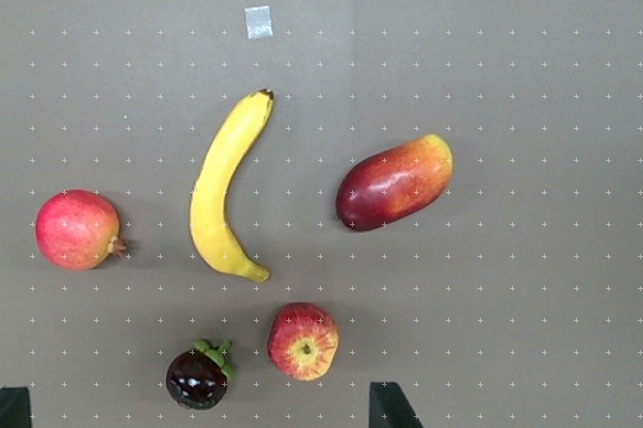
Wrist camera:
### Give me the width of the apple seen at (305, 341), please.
6.2cm

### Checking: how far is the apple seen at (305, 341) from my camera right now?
53.5cm

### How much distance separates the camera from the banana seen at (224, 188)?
55.8cm

